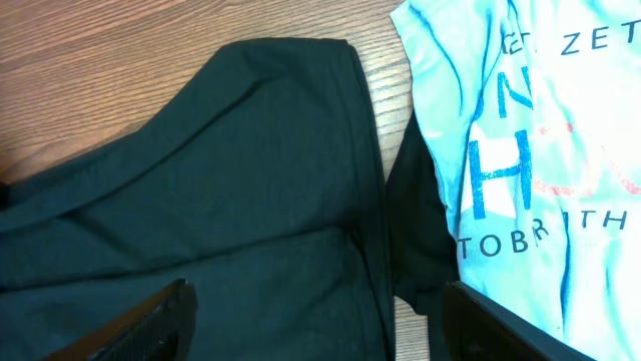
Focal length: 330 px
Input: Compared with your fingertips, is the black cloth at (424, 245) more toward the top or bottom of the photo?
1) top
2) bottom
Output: 1) top
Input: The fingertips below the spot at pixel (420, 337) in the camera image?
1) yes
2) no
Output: 2) no
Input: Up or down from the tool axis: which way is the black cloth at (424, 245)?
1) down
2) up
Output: 1) down
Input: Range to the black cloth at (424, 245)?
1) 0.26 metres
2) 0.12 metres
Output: 1) 0.26 metres
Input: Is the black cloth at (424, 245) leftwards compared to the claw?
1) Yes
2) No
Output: 2) No
